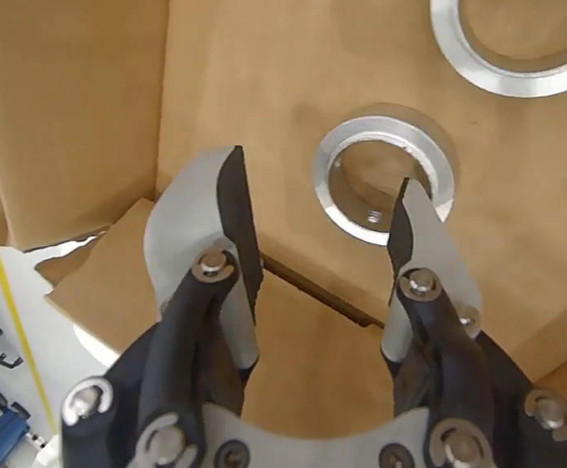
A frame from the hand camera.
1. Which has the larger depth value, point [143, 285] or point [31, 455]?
Point [31, 455]
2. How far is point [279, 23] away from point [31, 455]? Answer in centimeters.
543.0cm
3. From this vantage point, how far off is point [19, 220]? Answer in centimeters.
16.8cm
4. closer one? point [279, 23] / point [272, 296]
Point [279, 23]
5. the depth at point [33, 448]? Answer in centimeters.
428.6cm
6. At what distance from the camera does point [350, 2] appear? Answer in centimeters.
10.9cm
